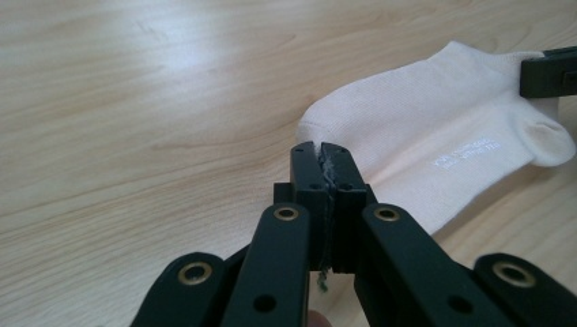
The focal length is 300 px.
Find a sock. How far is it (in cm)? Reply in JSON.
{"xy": [436, 124], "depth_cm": 15.7}
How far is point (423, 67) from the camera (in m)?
0.155
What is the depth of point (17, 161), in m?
0.133
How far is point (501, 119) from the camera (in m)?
0.171
